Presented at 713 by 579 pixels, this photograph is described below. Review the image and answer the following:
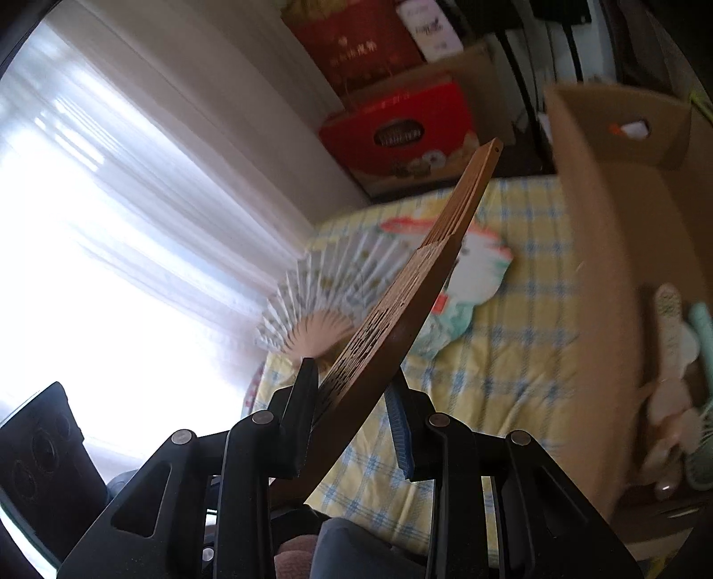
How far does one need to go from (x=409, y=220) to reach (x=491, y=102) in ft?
1.40

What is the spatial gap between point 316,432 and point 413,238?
273mm

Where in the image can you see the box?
(596,232)

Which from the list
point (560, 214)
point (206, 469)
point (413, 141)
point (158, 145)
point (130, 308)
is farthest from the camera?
point (413, 141)

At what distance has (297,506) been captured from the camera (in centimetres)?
8.4

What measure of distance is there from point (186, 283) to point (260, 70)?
406 millimetres

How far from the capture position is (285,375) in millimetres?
340

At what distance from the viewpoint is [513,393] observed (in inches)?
7.32

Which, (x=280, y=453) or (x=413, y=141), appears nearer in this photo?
(x=280, y=453)

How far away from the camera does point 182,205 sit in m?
0.34

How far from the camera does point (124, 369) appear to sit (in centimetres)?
35.6

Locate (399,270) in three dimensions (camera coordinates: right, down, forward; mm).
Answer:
(54, -28, 294)

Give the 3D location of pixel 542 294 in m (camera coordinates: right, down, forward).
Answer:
(0.178, -0.001, 0.207)

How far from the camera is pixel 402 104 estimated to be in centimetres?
44.3

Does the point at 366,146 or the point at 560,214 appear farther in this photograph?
the point at 366,146

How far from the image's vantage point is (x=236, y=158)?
334mm

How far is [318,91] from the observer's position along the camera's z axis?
0.52 meters

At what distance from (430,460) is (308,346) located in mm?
250
